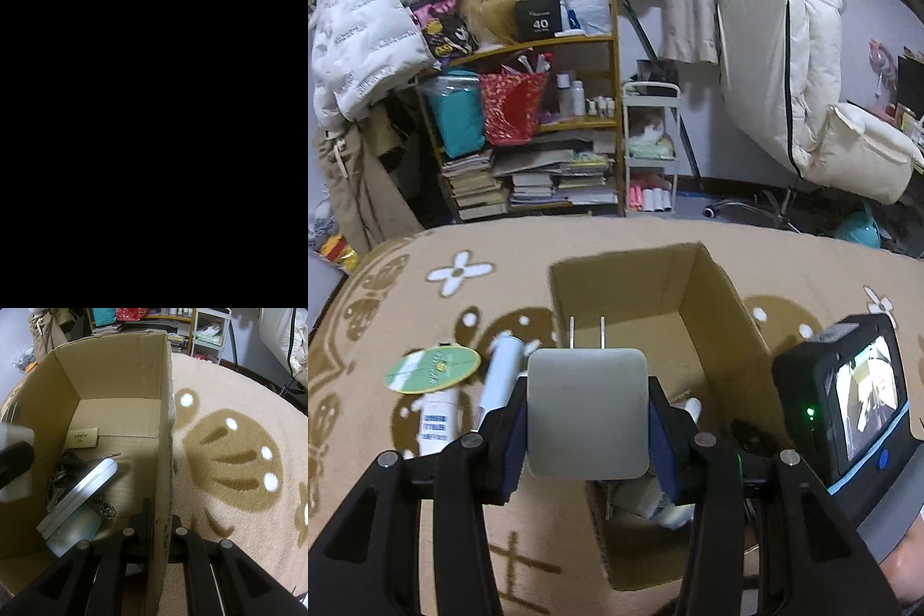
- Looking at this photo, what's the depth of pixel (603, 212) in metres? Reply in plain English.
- Judging by eye, pixel (603, 212) is 1.16 metres from the camera.
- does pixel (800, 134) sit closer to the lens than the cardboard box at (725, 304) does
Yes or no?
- No
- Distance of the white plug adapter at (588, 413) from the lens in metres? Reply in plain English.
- The white plug adapter at (588, 413) has a depth from the camera of 0.10 metres.
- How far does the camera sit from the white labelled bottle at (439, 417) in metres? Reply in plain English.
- The white labelled bottle at (439, 417) sits 0.24 metres from the camera.
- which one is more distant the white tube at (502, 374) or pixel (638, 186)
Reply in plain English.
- Of the white tube at (502, 374) and pixel (638, 186), the camera is farther from pixel (638, 186).
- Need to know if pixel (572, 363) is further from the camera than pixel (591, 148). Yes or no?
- No
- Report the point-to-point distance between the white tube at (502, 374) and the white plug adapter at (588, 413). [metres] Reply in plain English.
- The direct distance between the white tube at (502, 374) and the white plug adapter at (588, 413) works out to 0.20 metres.
